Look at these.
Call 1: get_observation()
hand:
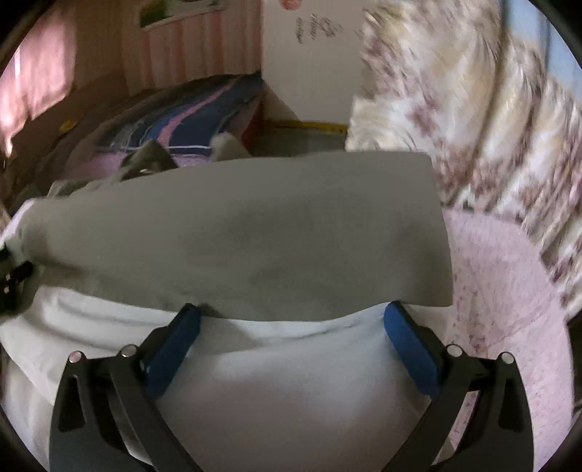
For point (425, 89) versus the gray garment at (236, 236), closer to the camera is the gray garment at (236, 236).
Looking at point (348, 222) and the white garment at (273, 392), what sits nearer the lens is the white garment at (273, 392).
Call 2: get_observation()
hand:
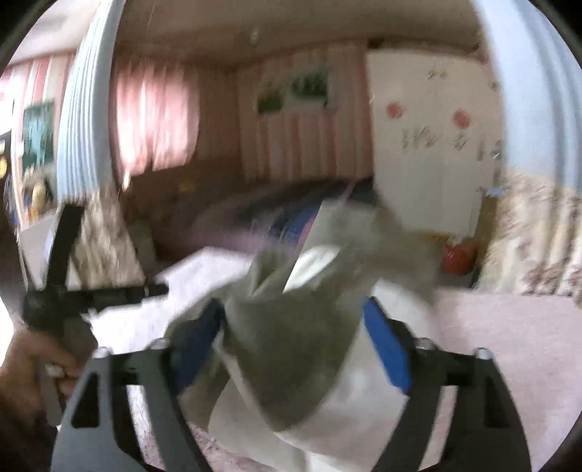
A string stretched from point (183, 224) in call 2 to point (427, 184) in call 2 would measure 249.0 centimeters.
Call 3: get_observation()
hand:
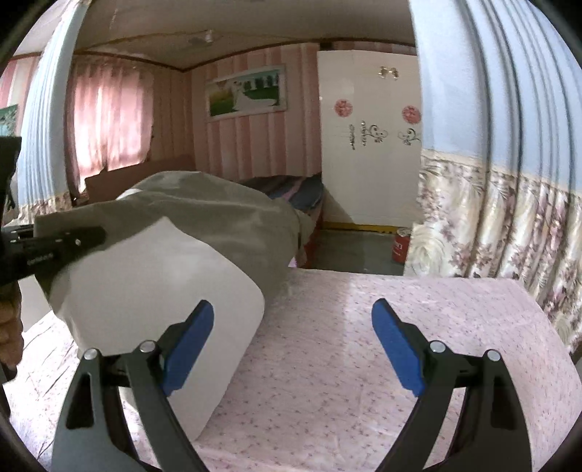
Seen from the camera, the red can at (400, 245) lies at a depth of 180.0 centimeters.
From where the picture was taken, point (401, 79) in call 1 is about 18.6 centimeters away.
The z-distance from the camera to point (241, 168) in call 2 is 362.7 centimeters.
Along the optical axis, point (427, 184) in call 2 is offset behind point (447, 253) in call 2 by 46.2 centimeters.
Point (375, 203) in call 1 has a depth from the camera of 13.0 centimeters.
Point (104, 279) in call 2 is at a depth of 107.1 centimeters.
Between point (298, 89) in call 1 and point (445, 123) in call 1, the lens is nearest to point (445, 123) in call 1.
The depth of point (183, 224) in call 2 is 177.6 centimeters.
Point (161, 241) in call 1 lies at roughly 12.2 centimeters from the camera.
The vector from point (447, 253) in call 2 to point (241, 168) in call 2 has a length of 326.5 centimeters.
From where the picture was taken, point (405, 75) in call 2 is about 171.5 centimeters away.
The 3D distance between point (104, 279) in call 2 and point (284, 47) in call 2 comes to 349.6 centimeters.
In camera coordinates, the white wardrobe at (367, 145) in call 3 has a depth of 221.5 centimeters.
